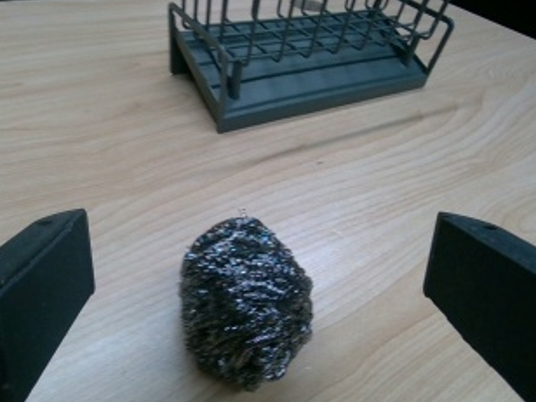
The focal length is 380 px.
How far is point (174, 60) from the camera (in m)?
0.320
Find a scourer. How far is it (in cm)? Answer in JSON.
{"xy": [246, 301], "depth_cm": 13.1}
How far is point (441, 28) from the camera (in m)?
0.495
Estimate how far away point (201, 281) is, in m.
0.139
